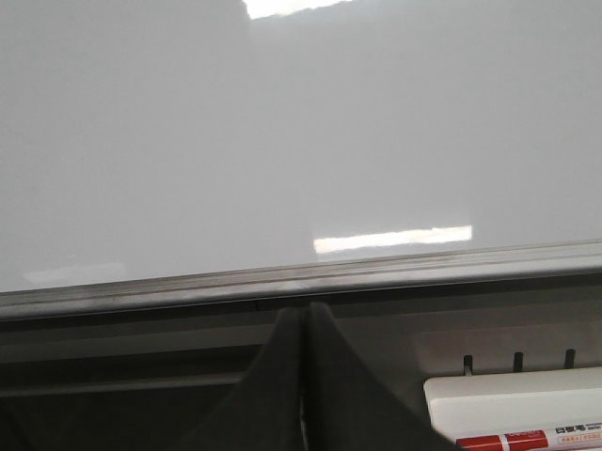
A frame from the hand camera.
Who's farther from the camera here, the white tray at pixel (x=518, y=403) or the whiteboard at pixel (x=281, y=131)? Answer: the white tray
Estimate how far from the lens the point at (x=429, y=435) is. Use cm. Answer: 6.3 cm
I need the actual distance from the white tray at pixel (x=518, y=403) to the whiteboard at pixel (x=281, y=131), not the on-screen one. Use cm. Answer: 28.3 cm
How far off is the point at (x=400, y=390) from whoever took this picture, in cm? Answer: 39.8 cm
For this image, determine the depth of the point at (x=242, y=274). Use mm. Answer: 328 mm
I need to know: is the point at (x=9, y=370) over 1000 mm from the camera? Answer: nope
